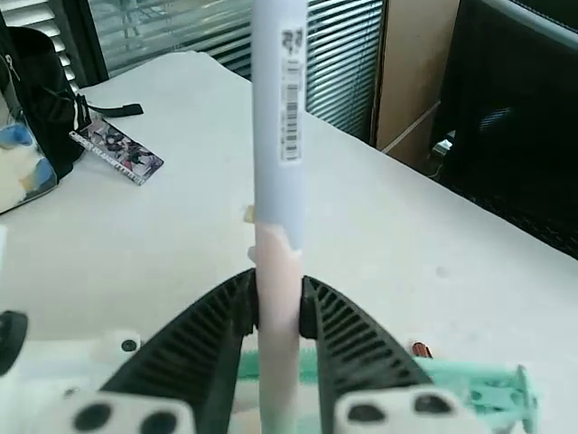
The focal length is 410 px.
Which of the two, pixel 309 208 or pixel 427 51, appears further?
pixel 427 51

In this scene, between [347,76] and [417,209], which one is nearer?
[417,209]

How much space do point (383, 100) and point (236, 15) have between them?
48.5 centimetres

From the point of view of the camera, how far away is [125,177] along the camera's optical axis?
493 mm

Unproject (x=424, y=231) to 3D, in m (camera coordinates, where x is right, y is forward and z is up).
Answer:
(0.142, 0.458, -0.015)

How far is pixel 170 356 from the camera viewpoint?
0.092m

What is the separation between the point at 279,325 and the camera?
13.0 cm

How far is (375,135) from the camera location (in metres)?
1.206

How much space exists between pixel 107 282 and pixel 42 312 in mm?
58

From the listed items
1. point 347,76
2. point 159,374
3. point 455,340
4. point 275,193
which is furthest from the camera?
point 347,76

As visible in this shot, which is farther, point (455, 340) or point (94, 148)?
point (94, 148)

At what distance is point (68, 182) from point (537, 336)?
0.525m

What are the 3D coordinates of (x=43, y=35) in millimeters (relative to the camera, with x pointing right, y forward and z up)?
(-271, 435, 194)

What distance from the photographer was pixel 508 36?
44.2 centimetres

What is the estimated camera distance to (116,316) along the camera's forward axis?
14.54 inches

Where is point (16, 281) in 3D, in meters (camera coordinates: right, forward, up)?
(-0.267, 0.388, -0.061)

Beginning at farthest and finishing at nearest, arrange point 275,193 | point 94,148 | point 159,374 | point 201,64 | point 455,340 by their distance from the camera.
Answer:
point 201,64
point 94,148
point 455,340
point 275,193
point 159,374

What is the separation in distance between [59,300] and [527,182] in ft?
1.970

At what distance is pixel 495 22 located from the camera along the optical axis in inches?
17.40

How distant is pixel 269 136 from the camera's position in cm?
10.7

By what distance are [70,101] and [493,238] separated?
49.2cm

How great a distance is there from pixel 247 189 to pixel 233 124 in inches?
5.32

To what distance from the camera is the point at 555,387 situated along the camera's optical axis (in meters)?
0.343
